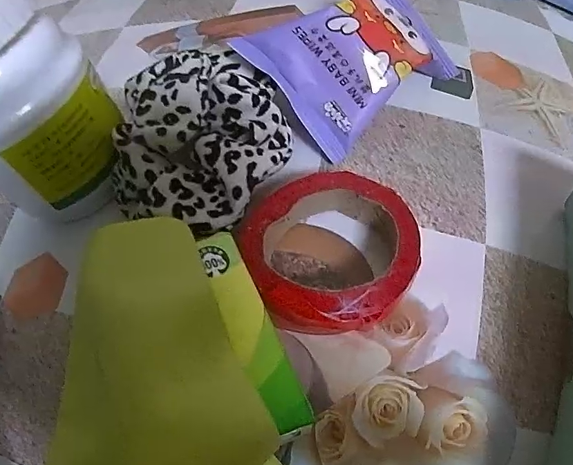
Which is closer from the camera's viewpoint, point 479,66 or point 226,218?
point 226,218

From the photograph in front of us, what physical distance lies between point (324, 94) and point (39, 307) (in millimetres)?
139

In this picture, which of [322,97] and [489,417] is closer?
[489,417]

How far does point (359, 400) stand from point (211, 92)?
0.115 meters

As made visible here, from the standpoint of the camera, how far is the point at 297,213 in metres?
0.143

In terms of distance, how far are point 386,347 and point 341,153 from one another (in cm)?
7.6

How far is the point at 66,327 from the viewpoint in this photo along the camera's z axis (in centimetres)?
13.9

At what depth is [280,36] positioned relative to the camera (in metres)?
0.156

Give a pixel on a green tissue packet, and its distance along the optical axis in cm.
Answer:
(252,325), 11.2 cm

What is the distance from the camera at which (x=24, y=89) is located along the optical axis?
0.107 m

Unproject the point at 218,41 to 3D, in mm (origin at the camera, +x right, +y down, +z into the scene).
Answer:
(-31, -106, 215)

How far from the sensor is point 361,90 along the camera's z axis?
0.525ft

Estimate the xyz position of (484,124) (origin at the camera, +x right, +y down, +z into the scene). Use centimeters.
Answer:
(9.0, -5.4, 17.6)

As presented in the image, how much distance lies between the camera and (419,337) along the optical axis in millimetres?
131

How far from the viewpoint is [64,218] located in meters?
0.156

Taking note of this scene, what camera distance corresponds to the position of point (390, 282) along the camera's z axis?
0.124 m

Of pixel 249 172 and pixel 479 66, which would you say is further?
pixel 479 66

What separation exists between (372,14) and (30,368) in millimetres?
194
